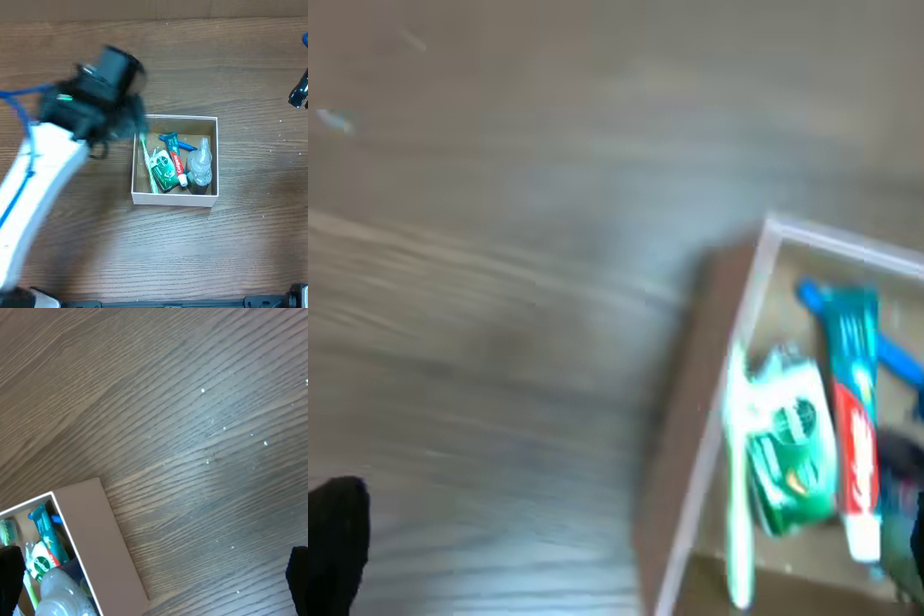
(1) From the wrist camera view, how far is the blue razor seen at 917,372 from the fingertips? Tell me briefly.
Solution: 29.1 cm away.
